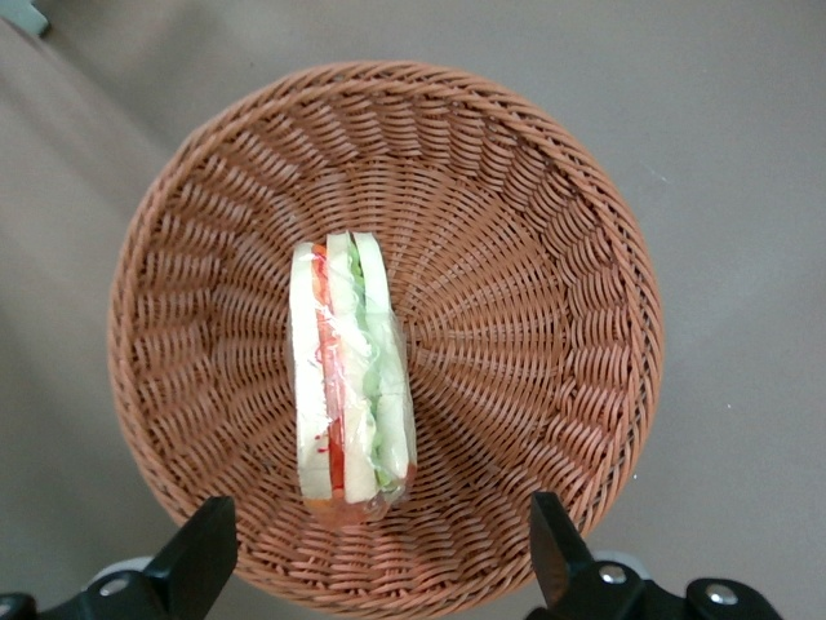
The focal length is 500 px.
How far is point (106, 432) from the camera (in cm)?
33.2
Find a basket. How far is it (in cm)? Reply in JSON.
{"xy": [542, 233], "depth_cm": 29.5}
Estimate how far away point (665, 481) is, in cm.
31.3
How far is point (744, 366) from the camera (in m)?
0.307
